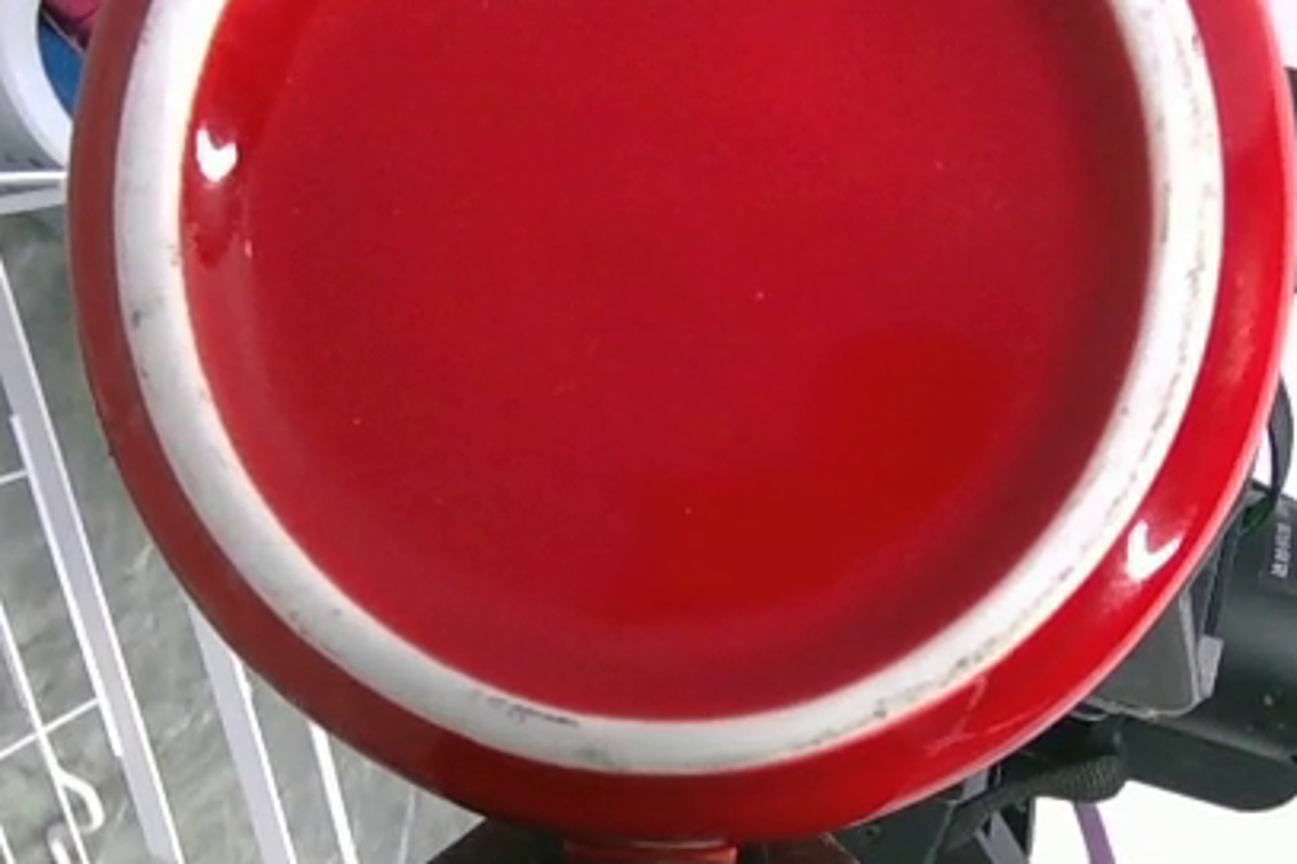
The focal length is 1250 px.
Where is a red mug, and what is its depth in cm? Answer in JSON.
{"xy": [686, 291], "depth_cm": 8.7}
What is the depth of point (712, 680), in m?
0.084
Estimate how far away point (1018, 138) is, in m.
0.085
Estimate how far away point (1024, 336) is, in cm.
8.6
